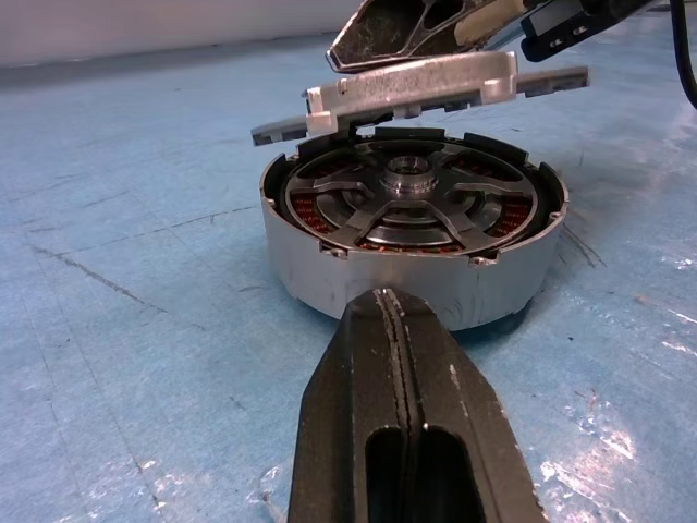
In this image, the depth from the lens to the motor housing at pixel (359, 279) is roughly 11 centimeters.
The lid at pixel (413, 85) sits 10 centimeters from the camera.
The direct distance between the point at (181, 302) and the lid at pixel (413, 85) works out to 10 centimeters.
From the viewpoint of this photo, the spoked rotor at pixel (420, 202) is 13 centimeters away.
